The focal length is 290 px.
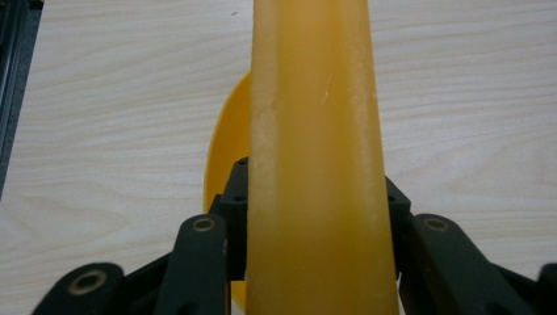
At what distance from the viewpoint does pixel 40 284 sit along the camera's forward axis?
6.47 inches

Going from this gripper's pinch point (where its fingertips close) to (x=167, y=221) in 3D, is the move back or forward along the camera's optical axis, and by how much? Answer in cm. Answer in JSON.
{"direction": "forward", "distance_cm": 6.0}

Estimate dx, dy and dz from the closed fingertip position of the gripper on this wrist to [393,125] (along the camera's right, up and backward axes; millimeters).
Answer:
(67, 29, -75)

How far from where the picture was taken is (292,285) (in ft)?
0.209

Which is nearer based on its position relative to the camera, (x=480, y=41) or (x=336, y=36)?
(x=336, y=36)

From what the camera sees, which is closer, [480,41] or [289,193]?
[289,193]

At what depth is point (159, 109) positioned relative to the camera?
0.644 ft

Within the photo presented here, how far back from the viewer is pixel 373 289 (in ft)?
0.209

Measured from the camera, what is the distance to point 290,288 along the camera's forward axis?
0.064 m

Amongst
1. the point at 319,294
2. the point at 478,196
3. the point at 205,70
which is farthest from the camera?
the point at 205,70

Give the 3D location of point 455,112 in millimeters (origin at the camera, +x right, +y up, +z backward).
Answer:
(119, 31, -191)

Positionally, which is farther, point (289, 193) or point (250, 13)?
point (250, 13)

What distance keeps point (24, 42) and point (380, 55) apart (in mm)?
1056

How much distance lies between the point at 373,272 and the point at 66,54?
254 millimetres

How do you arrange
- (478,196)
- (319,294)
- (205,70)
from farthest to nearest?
(205,70)
(478,196)
(319,294)

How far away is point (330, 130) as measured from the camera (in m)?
0.070

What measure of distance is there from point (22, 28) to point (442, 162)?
45.20 inches

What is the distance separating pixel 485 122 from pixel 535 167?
0.130ft

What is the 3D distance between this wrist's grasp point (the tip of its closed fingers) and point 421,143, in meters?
0.111

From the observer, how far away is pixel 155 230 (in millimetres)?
172

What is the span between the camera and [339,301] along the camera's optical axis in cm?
6.2

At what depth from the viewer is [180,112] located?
195mm

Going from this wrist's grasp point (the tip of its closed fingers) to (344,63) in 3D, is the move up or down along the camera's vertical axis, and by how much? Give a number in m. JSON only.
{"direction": "up", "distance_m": 0.032}

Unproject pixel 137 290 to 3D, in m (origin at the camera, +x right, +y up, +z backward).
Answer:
(-0.033, -0.031, -0.065)

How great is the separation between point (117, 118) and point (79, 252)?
3.46 inches

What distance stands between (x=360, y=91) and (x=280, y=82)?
0.021 meters

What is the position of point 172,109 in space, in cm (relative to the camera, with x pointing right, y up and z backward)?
(-7.3, 3.3, -19.6)
